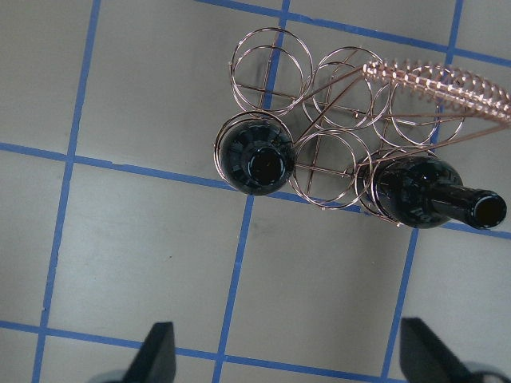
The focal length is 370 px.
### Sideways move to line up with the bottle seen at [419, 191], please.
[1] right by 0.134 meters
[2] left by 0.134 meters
1

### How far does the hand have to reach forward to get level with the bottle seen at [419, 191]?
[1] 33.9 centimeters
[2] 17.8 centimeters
2

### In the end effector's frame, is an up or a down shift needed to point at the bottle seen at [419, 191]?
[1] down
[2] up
2

